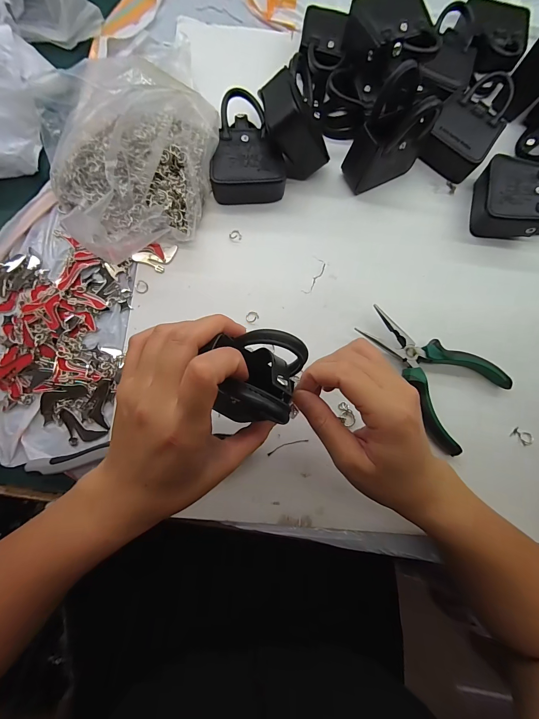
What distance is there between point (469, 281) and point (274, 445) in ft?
0.938

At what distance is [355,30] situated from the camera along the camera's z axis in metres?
0.312

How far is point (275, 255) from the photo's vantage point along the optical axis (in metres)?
0.331

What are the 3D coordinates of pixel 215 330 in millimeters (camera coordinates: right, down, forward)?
(-33, -18, 188)

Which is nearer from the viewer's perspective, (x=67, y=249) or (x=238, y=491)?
(x=238, y=491)

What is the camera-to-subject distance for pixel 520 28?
353mm

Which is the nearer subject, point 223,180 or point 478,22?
point 223,180

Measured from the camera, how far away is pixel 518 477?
302 millimetres

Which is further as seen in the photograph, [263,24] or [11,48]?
[263,24]

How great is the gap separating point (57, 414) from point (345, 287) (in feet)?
1.030

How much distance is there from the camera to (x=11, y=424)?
0.290m

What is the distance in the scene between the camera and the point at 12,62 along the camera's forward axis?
0.305m

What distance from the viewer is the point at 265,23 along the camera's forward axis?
1.242 feet

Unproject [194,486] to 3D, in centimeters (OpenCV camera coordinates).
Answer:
(-4.7, 8.0, 19.3)

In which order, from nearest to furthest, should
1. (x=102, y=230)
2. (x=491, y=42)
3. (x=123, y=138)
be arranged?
1. (x=102, y=230)
2. (x=123, y=138)
3. (x=491, y=42)

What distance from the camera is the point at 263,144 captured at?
312 mm

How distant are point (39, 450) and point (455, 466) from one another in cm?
39.9

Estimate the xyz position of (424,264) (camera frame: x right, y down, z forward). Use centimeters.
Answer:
(17.5, -10.7, 34.7)

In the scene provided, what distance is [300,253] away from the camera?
0.333m

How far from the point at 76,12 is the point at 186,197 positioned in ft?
0.810

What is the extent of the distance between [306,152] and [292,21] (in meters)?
0.219

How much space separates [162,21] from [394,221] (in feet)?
1.211

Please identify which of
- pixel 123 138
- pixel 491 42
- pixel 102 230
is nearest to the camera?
pixel 102 230
